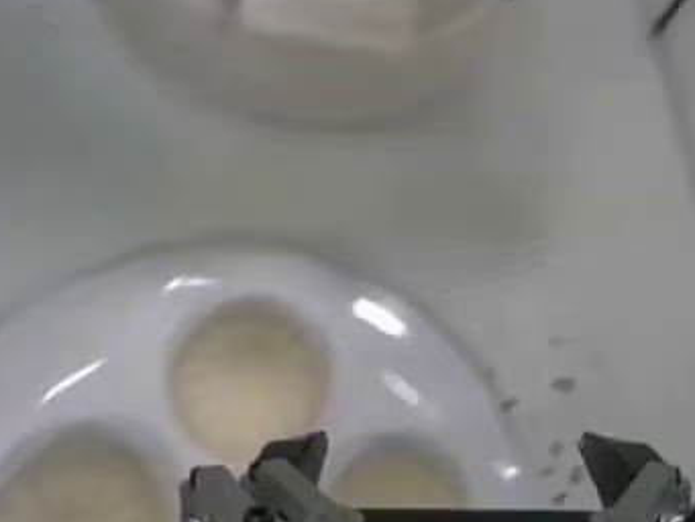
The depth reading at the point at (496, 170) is 41.4 cm.
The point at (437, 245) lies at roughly 39.2 cm from the camera.
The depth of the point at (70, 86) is 39.8 cm.
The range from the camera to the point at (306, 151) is 40.2 cm.
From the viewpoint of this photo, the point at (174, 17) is 42.1 cm away.
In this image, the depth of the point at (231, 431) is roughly 34.3 cm.
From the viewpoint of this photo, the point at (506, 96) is 43.3 cm away.
